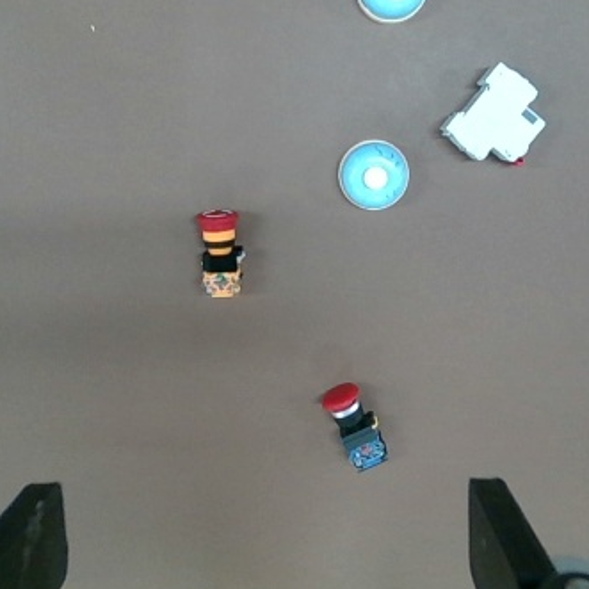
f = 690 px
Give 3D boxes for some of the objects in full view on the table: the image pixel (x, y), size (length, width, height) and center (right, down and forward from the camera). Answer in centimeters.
1. blue round lid: [372, 175]; [5.9, 5.5, 3.7]; [7.1, -10.7, 61.4] cm
2. toy figurine: [362, 440]; [8.0, 3.7, 3.4]; [6.0, 12.3, 67.2] cm

